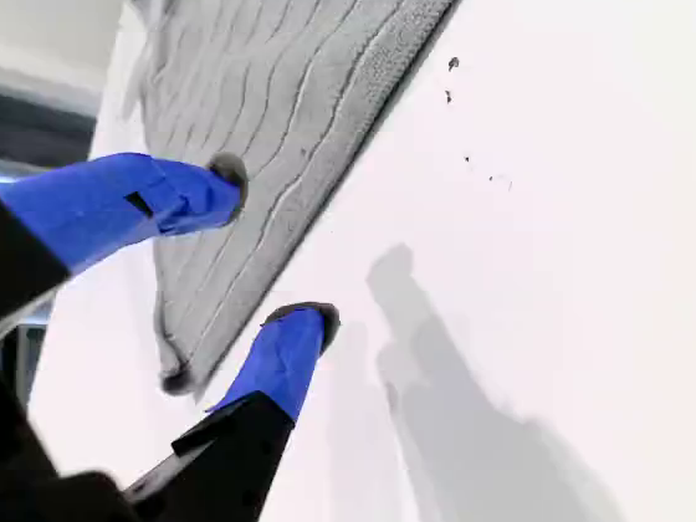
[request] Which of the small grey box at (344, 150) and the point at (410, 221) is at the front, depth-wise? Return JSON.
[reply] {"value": null}
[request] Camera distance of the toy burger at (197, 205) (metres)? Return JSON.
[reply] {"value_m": null}
[request] Tell me if the towel at (269, 65) is beyond 0.1 metres from the camera. Return JSON.
[reply] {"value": true}
[request] Out of the point at (505, 327) and the point at (364, 34), which one is the farther away? Return JSON.
[reply] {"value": "point at (364, 34)"}
